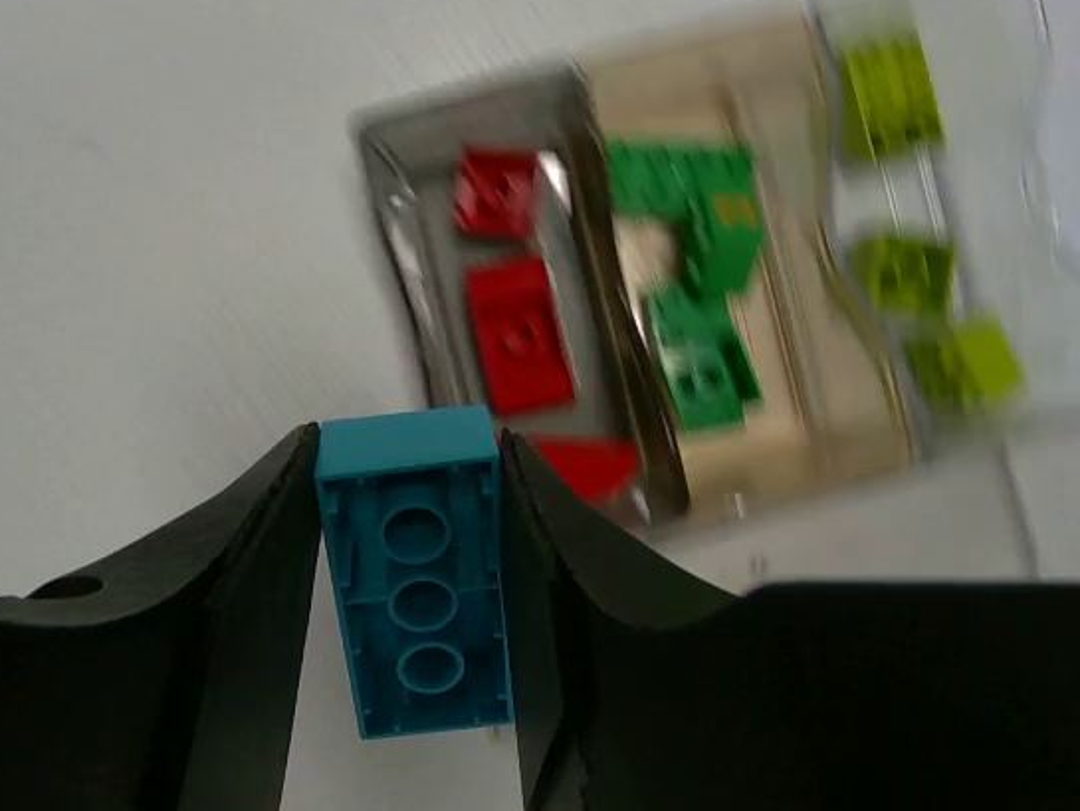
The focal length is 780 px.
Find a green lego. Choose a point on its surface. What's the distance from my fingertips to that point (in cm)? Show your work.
Where the fingertips would meet: pixel (413, 449), depth ≈ 14.9 cm
Green lego: pixel (902, 270), depth ≈ 30.1 cm
Forward = object depth - fingertip depth = 30.1 - 14.9 = 15.2 cm
Right of the fingertips ≈ 18.5 cm
Down from the fingertips ≈ -5.2 cm
Distance = sqrt(forward^2 + right^2 + down^2) = sqrt(15.2^2 + 18.5^2 + (-5.2)^2) = 24.5 cm
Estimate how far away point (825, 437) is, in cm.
31.2
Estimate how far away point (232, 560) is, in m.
0.086
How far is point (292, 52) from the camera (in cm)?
33.1
